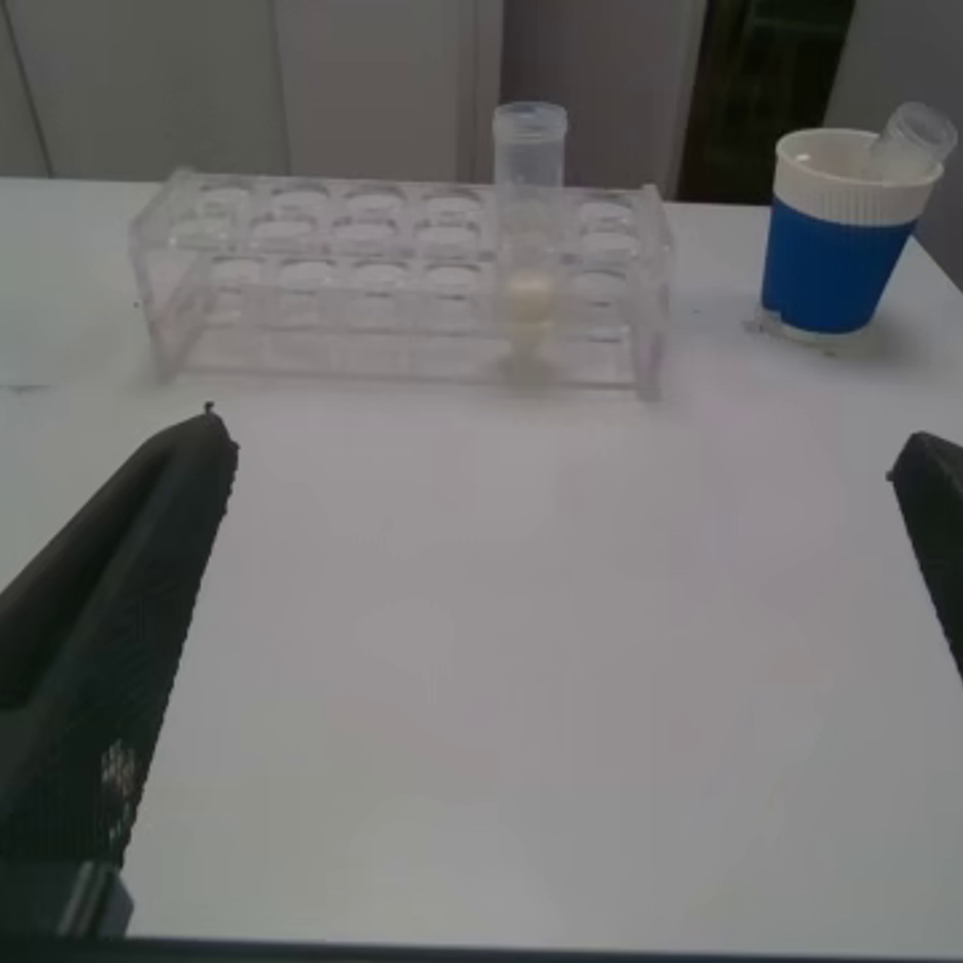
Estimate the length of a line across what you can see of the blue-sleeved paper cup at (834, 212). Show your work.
Physical size ≈ 10.5 cm
Edge pixels: (782, 328), (870, 135)
Size in pixels = √((870 - 782)² + (328 - 135)²) = 212 px
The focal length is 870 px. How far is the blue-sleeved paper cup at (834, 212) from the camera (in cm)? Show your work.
Distance = focal length × physical size / size in pixels = 870 × 10.5 / 212 = 43.1 cm
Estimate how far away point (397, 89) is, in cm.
111.6
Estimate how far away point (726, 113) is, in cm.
283.2
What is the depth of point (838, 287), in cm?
43.4
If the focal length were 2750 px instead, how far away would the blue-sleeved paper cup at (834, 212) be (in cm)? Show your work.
Distance = focal length × physical size / size in pixels = 2750 × 10.5 / 212 = 136.2 cm
